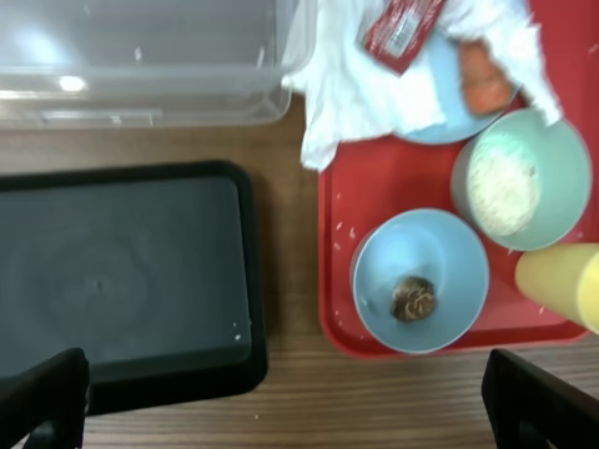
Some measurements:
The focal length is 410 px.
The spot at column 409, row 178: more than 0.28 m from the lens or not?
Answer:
Yes
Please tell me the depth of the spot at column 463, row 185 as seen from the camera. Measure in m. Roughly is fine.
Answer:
0.35 m
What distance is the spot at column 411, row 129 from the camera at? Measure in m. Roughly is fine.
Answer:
0.36 m
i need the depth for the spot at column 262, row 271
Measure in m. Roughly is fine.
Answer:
0.35 m
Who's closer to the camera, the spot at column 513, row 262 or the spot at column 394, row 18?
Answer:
The spot at column 394, row 18
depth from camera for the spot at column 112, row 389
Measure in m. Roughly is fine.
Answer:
0.33 m
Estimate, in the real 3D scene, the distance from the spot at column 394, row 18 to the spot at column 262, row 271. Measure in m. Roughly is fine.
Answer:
0.23 m
